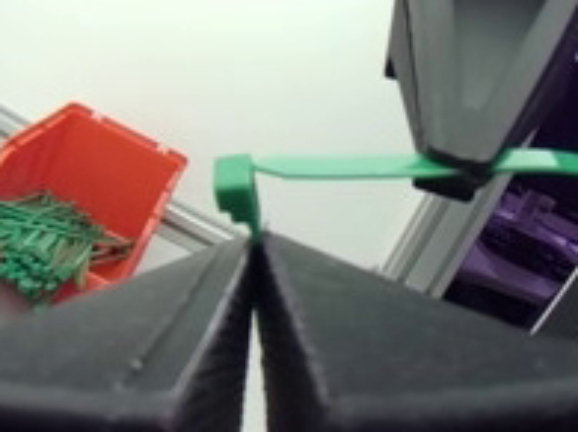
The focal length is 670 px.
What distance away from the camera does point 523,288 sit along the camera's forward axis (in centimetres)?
140.9

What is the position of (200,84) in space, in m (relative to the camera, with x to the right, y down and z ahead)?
(-0.108, -0.159, 0.799)

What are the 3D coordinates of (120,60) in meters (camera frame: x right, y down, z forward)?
(-0.209, -0.188, 0.794)

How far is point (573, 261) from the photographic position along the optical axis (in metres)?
1.775

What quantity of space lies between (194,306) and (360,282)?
0.068 feet

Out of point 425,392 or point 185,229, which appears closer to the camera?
point 425,392

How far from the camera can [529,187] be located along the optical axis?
191.1 centimetres

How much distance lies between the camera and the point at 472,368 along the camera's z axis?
0.049 m

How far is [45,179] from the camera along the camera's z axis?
71.1cm

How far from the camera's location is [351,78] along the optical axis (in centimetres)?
78.9

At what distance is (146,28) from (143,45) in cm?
2.2

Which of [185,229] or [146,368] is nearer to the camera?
[146,368]

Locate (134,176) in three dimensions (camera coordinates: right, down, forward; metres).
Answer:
(-0.165, -0.040, 0.709)

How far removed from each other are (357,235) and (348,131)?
0.135 meters

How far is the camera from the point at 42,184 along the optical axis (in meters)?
0.700

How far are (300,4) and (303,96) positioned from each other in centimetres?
11.1

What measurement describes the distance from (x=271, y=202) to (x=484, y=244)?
91.4 centimetres

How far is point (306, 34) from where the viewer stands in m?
0.773

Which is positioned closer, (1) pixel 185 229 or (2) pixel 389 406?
(2) pixel 389 406

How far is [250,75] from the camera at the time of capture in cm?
79.3

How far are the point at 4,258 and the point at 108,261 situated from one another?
0.237 metres
